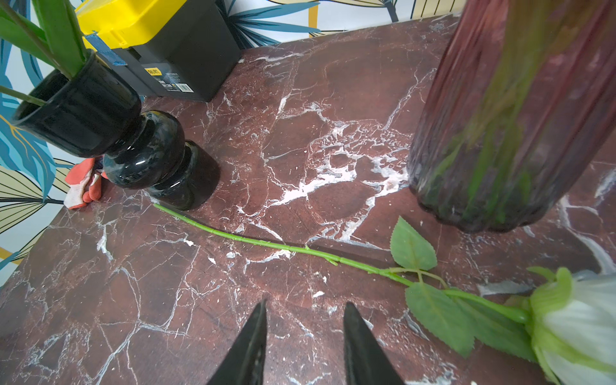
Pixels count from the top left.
Q: Is pixel (371, 368) farther from the camera than the glossy black vase located at (150, 150)?
A: nope
Q: Estimate how far pixel (167, 243) lies from the glossy black vase located at (150, 150) in the physical scene. Use millimetres. A rough figure will do.
A: About 133mm, straight-line.
Q: For pixel (415, 298) and pixel (385, 95), which is farther from the camera?
A: I think pixel (385, 95).
Q: Estimate the distance from the camera to pixel (130, 247). Use millimetres. A rough figure will do.
A: That's 340mm.
Q: Which object has the greater depth, pixel (167, 243) or pixel (124, 216)?
A: The farther one is pixel (124, 216).
Q: Range to pixel (492, 243)? Use millimetres. A rough figure will do.
A: Looks like 179mm.
Q: Kindly provide the distance between pixel (130, 247) and pixel (415, 298). Use millimetres. A rough figure will do.
A: It comes to 399mm.
